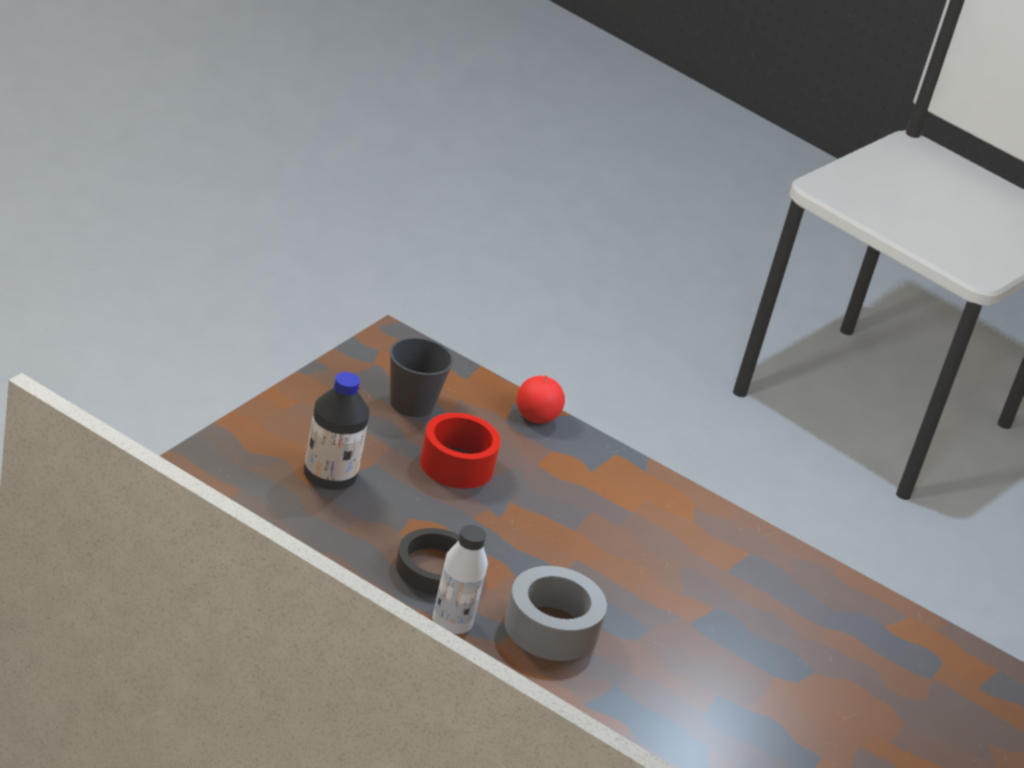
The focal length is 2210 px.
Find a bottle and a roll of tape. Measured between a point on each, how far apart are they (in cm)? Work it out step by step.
Bottle: at (337, 435), depth ~ 269.4 cm
Roll of tape: at (455, 462), depth ~ 277.1 cm
Difference in the image plane ~ 14.6 cm
Depth difference = 277.1 - 269.4 = 7.7 cm
Total distance = sqrt(difference in the image plane**2 + depth difference**2) = sqrt(14.6**2 + 7.7**2) = 16.5 cm
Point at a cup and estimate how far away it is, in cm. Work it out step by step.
Pixel: (417, 375)
Edges: (421, 338), (421, 416)
Size in pixels = 416 - 338 = 78 px
True size ~ 10.5 cm
Depth = focal length * true size / size in pixels = 2210 * 10.5 / 78 = 297.5 cm
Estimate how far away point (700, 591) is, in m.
2.719
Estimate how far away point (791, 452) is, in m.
4.101
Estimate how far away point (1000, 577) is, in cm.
390.9
